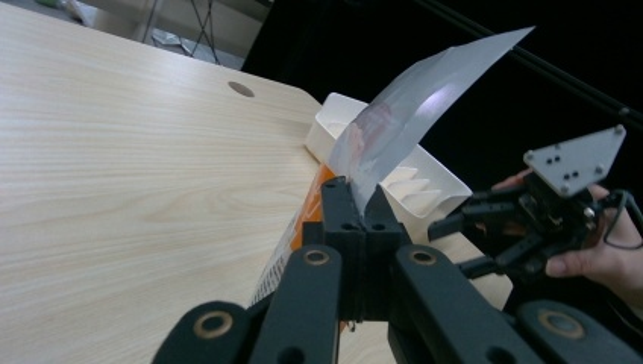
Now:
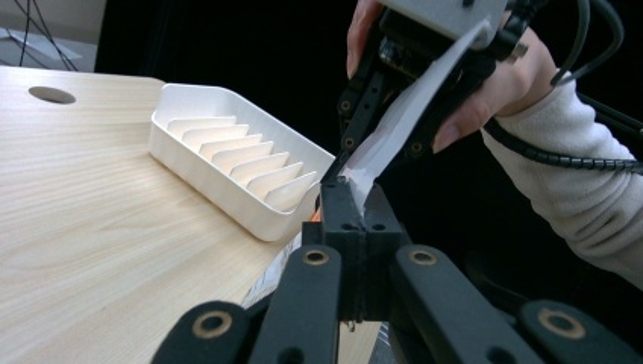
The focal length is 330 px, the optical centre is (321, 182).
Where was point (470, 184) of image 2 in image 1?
hidden
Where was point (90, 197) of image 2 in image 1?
[270, 167]
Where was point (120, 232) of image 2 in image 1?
[290, 198]
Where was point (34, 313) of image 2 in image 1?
[247, 233]
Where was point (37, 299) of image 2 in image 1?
[248, 225]
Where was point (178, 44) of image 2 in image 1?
[310, 66]
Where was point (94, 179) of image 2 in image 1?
[271, 155]
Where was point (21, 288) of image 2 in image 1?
[239, 215]
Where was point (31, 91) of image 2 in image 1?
[229, 84]
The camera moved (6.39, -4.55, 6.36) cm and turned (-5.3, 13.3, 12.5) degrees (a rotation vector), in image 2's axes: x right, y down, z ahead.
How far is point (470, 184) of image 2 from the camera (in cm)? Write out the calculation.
Match in image 1: hidden, so can't triangulate
Estimated depth: about 92.4 cm
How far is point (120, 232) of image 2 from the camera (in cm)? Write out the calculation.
Match in image 1: (290, 198)
Lens distortion: small
With the camera's turn undone = (290, 198) rotated by (5.3, -13.3, -12.5) degrees = (211, 183)
Parallax in x = 211 - 120 = 91 px
Pixels from centre = 211 - 321 = -110 px
Depth = (focal length * move right - pixels from centre * move ahead) / parallax = (330 * 6.39 - (-110) * 6.36) / 91 = (2108.7 - (-699.6)) / 91 = 2808.3 / 91 = 30.9 cm
